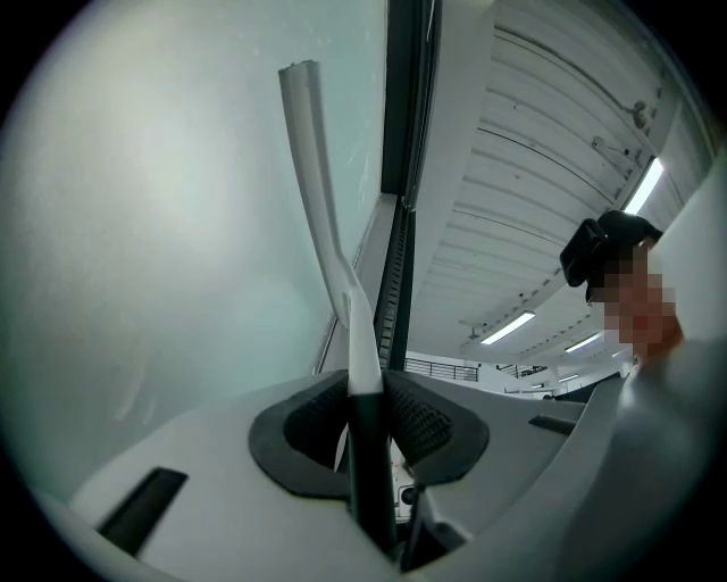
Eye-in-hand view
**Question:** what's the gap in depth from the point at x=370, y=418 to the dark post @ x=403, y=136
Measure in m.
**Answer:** ~0.262m

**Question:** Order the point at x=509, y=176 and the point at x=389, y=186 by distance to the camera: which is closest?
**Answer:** the point at x=389, y=186

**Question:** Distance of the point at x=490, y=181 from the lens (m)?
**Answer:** ~1.093m

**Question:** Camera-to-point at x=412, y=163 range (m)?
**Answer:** ~0.390m

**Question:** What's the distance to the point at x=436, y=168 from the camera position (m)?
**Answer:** ~1.011m

